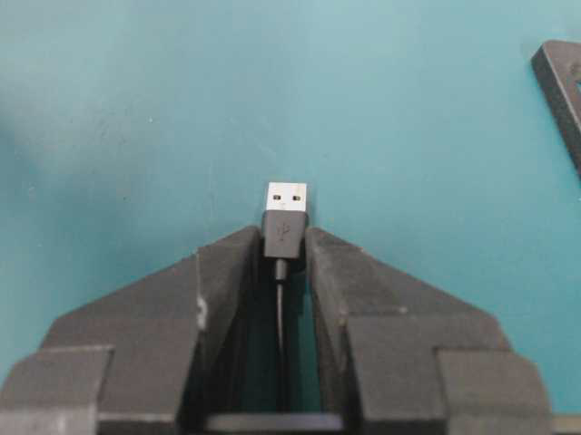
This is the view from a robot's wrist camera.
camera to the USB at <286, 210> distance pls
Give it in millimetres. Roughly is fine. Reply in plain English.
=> The range from the camera to the USB at <286, 210> is 162 millimetres.
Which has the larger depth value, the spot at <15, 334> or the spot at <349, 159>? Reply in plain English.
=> Looking at the spot at <15, 334> and the spot at <349, 159>, the one further back is the spot at <349, 159>.
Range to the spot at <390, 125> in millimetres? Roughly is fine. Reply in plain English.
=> From the lens, the spot at <390, 125> is about 175 millimetres away.
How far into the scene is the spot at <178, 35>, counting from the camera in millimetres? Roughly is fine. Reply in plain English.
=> From the viewpoint of this photo, the spot at <178, 35> is 176 millimetres away.
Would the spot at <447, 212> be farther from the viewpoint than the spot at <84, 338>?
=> yes
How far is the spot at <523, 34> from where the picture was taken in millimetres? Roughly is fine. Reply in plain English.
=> The photo places the spot at <523, 34> at a depth of 210 millimetres.
